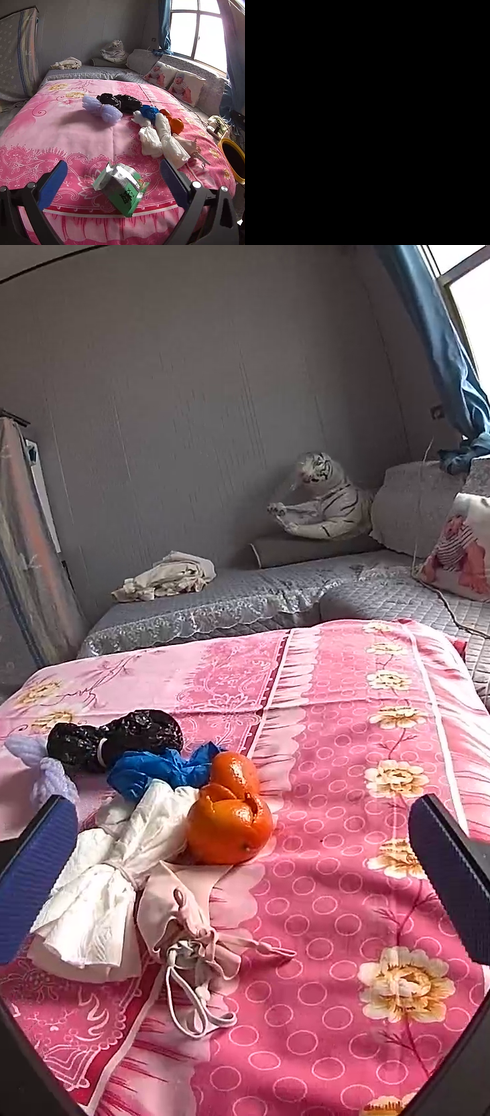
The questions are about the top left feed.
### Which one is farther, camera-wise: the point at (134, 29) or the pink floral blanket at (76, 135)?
Farther: the point at (134, 29)

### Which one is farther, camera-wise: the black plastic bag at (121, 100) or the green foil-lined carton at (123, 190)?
Farther: the black plastic bag

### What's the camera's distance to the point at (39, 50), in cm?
Roughly 142.7 centimetres from the viewpoint.

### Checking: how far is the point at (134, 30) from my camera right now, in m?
Maybe 2.041 metres.

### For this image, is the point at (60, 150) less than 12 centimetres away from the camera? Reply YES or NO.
NO

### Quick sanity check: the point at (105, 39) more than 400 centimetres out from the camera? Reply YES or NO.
NO

